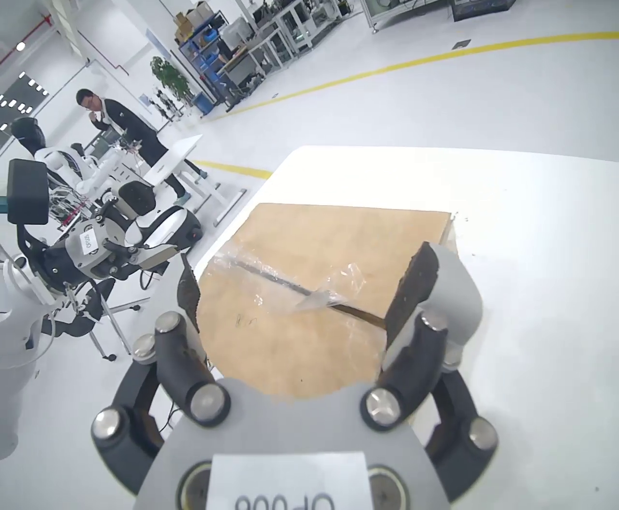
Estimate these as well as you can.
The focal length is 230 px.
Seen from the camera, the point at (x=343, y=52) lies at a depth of 2905 millimetres.
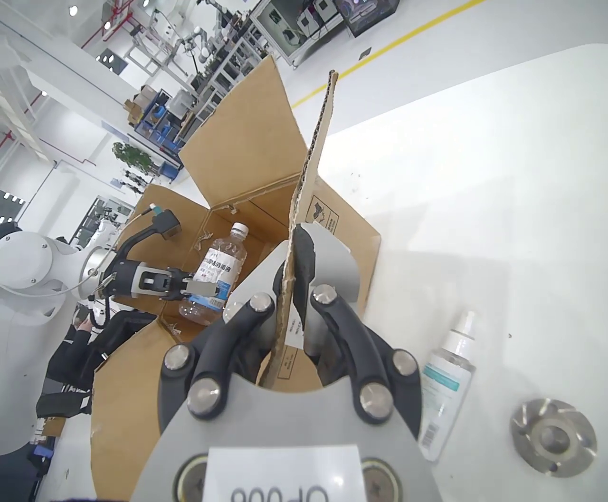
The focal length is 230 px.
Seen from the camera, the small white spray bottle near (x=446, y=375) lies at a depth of 196 millimetres.
